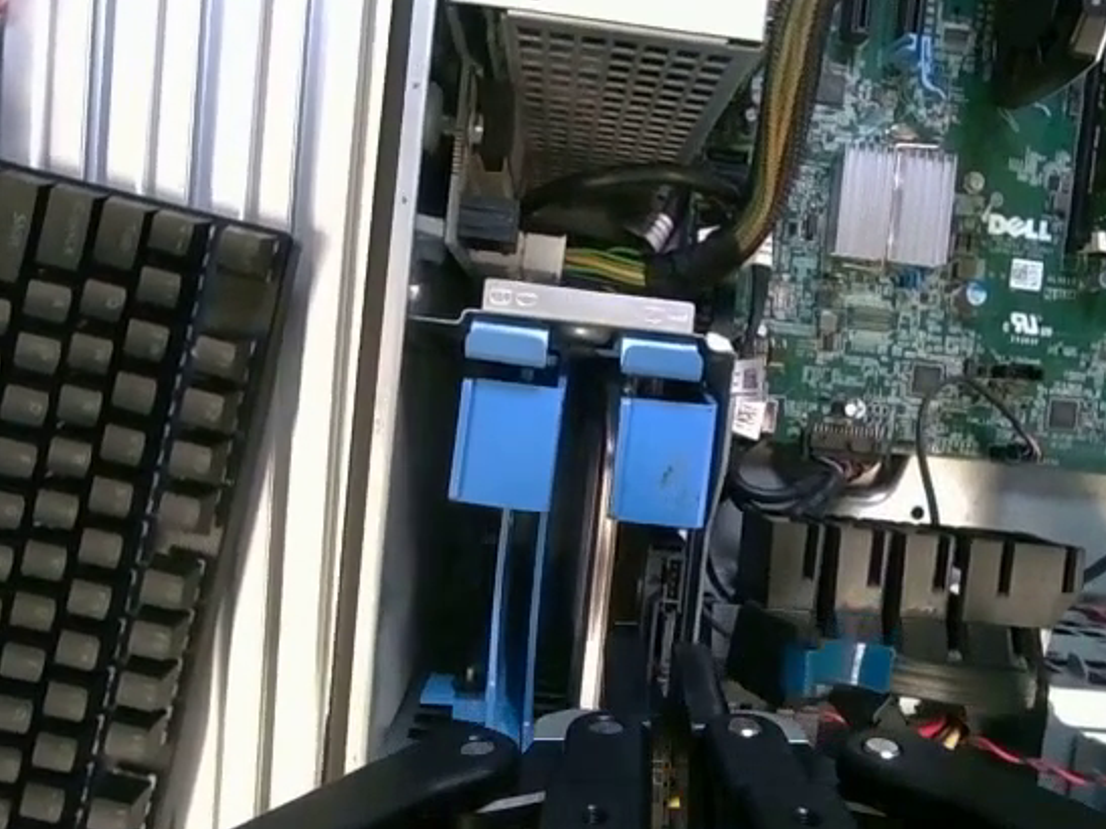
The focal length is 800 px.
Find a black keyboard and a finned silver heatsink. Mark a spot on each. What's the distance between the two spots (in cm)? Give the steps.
Black keyboard: pixel (116, 318), depth ≈ 28.2 cm
Finned silver heatsink: pixel (892, 221), depth ≈ 30.2 cm
Difference across the image ≈ 28.7 cm
Depth difference = 30.2 - 28.2 = 2.0 cm
Total distance = √(difference across the image² + depth difference²) = √(28.7² + 2.0²) = 28.8 cm
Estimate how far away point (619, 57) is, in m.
0.169
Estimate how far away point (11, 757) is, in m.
0.290
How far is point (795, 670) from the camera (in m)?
0.226
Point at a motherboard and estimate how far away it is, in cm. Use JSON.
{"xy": [987, 223], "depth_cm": 31.2}
